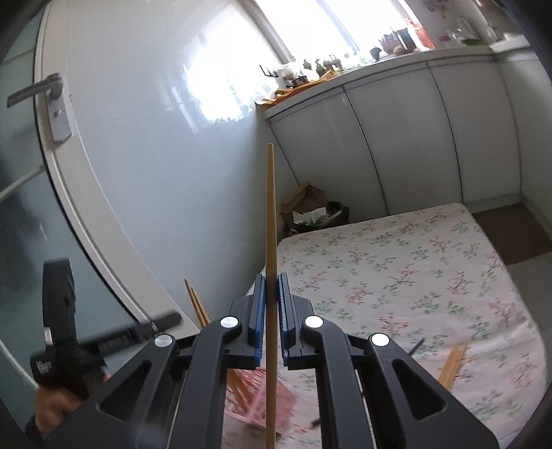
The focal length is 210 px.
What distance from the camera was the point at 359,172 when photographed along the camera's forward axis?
2.890 ft

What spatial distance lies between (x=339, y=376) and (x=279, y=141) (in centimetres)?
104.5

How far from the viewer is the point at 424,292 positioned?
0.944ft

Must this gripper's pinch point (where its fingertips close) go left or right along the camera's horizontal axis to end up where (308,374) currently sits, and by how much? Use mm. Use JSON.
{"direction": "right", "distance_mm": 55}

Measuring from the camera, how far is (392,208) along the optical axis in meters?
0.887

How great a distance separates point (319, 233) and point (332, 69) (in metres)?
1.220

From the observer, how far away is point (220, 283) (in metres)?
0.608

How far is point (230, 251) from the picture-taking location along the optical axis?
661 millimetres

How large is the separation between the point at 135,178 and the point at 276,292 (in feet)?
1.628

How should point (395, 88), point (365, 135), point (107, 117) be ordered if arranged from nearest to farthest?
point (107, 117) < point (395, 88) < point (365, 135)

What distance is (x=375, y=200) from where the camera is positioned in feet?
2.980

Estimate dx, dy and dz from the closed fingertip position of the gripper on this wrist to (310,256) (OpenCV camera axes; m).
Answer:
(0.101, 0.036, 0.431)

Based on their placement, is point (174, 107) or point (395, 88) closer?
point (174, 107)

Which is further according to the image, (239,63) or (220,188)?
(239,63)

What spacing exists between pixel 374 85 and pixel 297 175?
0.582 m

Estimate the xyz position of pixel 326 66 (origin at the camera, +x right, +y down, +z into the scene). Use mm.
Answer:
(375, -1116, 1107)

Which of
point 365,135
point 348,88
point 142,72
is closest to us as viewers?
point 142,72

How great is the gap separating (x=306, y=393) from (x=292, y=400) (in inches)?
1.02

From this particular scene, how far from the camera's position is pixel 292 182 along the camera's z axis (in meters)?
1.029

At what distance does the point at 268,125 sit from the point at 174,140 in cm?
54.9

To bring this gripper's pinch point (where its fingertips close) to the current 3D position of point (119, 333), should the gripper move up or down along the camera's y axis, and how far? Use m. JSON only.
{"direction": "down", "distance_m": 0.047}

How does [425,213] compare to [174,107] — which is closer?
[425,213]

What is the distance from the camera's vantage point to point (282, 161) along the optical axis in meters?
0.995

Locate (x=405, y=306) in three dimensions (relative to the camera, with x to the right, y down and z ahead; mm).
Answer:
(225, 130, 289)

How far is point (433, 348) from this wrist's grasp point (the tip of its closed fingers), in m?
0.271

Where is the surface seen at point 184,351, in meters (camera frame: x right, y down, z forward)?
(-0.032, 0.045, 0.064)

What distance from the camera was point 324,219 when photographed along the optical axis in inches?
29.73
